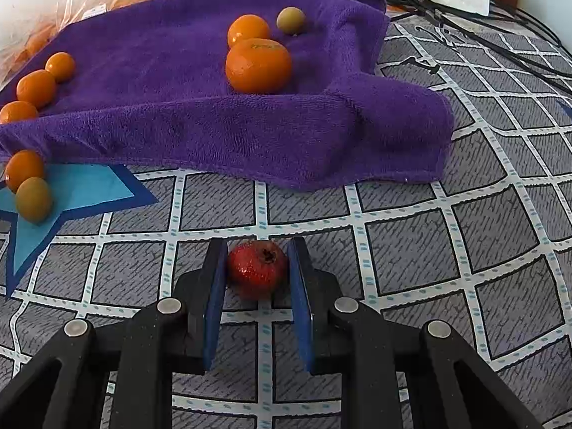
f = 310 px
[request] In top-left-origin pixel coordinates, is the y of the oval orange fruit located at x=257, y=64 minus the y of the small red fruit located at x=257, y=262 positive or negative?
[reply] negative
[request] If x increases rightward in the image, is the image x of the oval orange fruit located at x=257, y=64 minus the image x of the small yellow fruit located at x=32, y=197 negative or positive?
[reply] positive
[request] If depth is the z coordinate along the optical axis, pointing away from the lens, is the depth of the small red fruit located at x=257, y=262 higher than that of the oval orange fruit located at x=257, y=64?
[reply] no
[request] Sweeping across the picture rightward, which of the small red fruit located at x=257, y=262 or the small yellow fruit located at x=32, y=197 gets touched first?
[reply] the small yellow fruit
